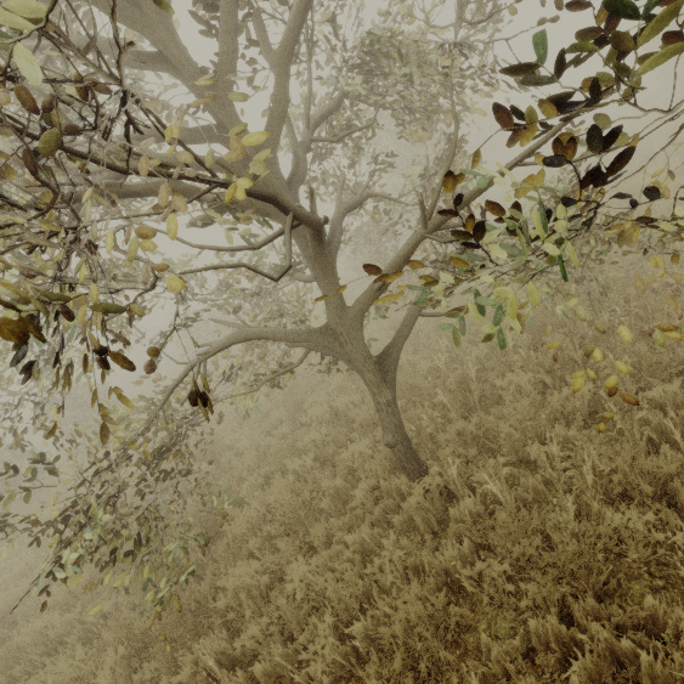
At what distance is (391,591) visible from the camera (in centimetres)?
399

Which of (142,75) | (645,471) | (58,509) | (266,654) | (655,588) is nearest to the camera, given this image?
(655,588)

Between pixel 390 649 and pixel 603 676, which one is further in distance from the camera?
pixel 390 649

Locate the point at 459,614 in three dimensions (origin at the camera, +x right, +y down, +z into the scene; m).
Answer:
(0.98, 2.26, 3.22)

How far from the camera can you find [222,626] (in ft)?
15.4

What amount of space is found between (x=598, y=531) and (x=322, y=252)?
332cm

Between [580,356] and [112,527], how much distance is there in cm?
586

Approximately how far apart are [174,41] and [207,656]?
5.76 metres

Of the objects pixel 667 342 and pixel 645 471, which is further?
pixel 667 342

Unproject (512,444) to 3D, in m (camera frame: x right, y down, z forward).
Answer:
(2.07, 1.24, 4.70)

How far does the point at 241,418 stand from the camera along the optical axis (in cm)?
1039

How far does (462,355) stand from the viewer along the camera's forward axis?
702 cm

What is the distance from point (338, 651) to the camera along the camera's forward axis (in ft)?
11.6

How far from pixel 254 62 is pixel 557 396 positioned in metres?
5.00

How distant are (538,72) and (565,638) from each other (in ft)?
13.0

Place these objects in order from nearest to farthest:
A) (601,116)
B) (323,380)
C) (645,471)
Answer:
(601,116) → (645,471) → (323,380)

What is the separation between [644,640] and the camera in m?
2.55

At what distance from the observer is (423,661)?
312 centimetres

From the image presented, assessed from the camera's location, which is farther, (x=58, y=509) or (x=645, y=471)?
(x=58, y=509)

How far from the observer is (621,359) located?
4384 millimetres

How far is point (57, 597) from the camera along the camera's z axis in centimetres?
618

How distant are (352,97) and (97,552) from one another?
5622 mm
